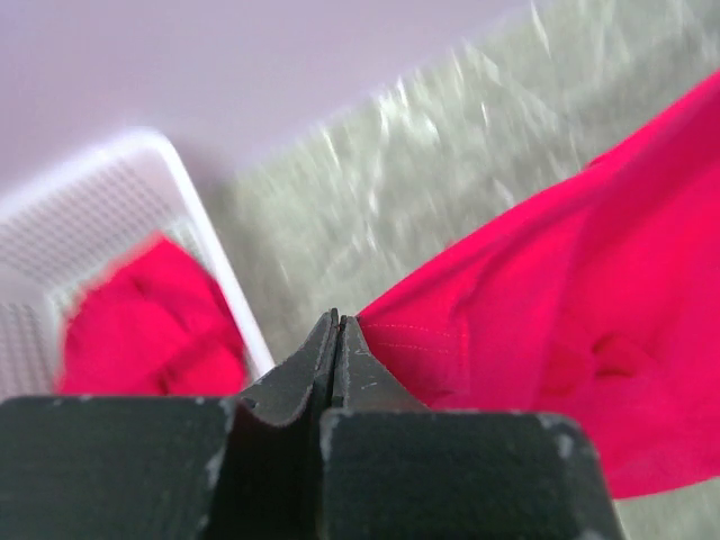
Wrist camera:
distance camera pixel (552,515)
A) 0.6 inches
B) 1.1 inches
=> B) 1.1 inches
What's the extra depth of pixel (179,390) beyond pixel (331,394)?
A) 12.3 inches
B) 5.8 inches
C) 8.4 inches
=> A) 12.3 inches
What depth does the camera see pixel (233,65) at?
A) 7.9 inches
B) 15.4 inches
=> B) 15.4 inches
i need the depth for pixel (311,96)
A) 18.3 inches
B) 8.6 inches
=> A) 18.3 inches
